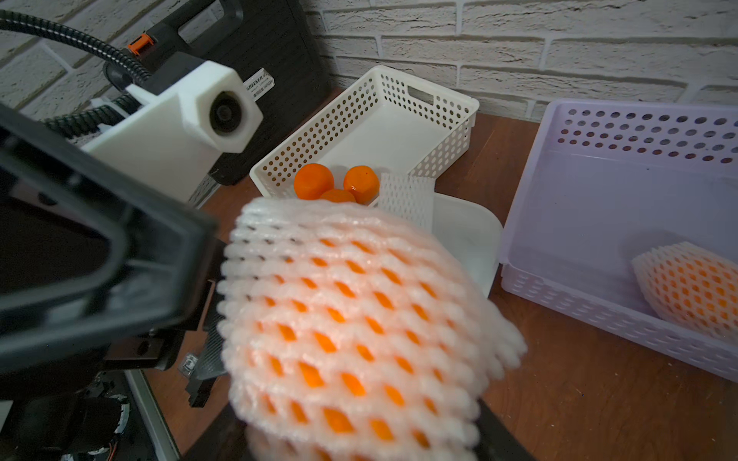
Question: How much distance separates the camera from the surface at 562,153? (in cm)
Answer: 38.5

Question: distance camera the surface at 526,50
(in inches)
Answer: 15.3

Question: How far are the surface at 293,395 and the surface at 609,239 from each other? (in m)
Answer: 0.413

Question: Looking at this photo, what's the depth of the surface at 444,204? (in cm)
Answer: 34.8

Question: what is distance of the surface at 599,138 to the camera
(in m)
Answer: 0.348

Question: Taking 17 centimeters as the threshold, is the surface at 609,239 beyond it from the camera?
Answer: Yes.

